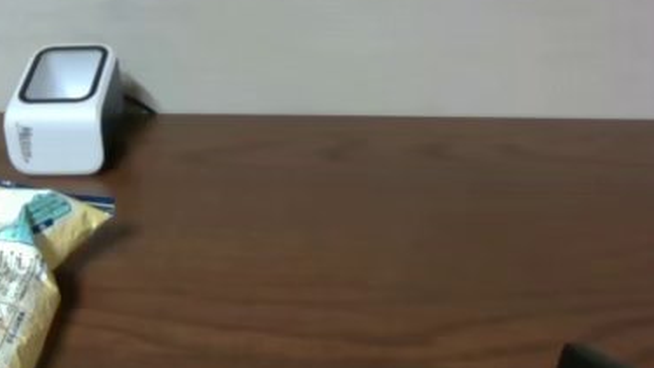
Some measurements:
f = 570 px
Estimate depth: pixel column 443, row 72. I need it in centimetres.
59.2 centimetres
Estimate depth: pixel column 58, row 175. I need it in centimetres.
48.1 centimetres
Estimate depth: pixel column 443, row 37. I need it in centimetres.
57.5 centimetres
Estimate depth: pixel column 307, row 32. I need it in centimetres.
56.9 centimetres
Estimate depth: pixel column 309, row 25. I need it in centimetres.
56.5 centimetres
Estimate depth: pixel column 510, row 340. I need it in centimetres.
33.5 centimetres
